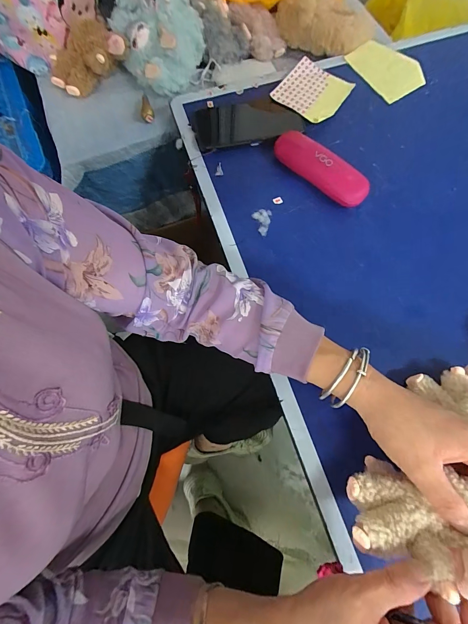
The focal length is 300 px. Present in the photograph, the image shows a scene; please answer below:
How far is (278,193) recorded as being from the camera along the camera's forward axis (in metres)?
0.433

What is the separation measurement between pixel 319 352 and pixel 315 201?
0.247 meters

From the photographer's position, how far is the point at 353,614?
218 mm

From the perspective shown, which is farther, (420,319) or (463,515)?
(420,319)

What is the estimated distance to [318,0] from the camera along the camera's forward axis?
48.0 cm

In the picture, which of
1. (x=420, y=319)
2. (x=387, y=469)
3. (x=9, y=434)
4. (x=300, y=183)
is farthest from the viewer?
(x=300, y=183)

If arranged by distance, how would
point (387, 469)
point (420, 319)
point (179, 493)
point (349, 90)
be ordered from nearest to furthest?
point (387, 469)
point (420, 319)
point (349, 90)
point (179, 493)

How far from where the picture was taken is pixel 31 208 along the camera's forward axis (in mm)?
209

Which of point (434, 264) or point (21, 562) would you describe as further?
point (434, 264)

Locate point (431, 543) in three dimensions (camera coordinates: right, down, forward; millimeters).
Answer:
(158, 185, 239)

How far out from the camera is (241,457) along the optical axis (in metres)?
0.836

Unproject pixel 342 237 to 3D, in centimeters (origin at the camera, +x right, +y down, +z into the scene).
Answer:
(15.1, -10.4, 41.8)

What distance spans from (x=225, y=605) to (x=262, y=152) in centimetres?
54.0

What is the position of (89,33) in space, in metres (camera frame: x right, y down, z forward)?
(-0.230, -0.442, 0.477)

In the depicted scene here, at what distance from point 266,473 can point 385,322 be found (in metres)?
0.619

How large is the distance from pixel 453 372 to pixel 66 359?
0.398m

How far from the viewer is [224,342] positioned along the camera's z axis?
336mm

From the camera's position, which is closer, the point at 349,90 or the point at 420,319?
the point at 420,319

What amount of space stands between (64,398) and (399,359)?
1.217 feet

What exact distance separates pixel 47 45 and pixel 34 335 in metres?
0.548

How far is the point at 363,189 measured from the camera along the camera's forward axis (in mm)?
417

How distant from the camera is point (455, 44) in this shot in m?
0.526

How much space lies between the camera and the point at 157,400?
458 mm
